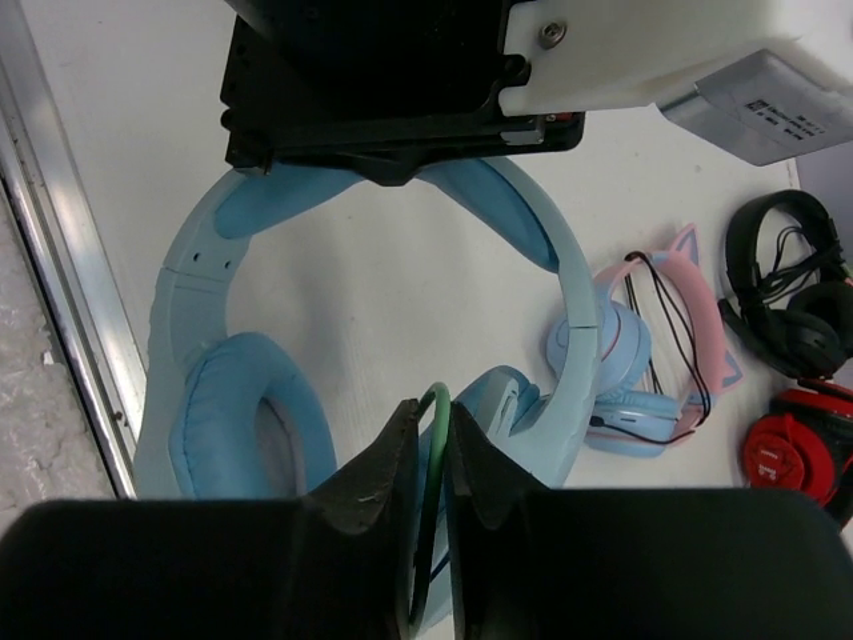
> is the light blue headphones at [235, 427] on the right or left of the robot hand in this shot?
left
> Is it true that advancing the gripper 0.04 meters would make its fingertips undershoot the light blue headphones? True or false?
False.
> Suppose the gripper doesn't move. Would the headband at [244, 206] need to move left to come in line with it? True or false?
False.
